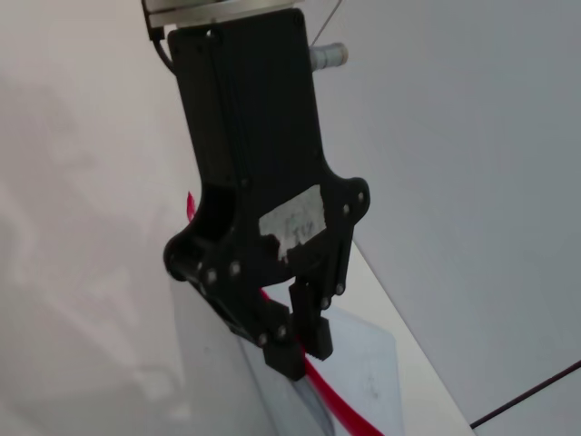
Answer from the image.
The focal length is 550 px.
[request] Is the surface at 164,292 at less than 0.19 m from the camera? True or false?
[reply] false
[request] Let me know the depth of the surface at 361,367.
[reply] 0.433 m
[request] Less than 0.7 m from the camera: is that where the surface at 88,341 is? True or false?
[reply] true
